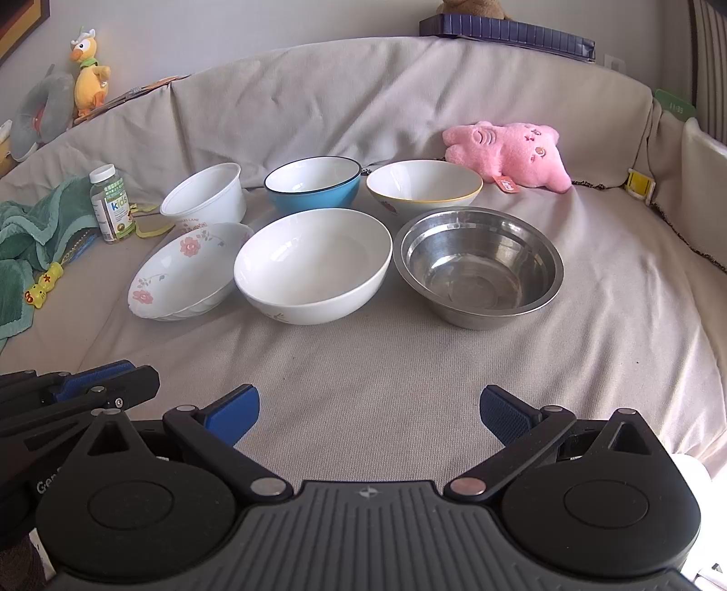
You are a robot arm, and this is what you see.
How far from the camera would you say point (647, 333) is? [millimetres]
It's 290 mm away.
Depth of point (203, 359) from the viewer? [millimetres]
About 318 mm from the camera.
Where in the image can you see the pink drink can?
I can't answer that: there isn't a pink drink can in the photo.
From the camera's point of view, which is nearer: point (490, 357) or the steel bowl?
Should be point (490, 357).
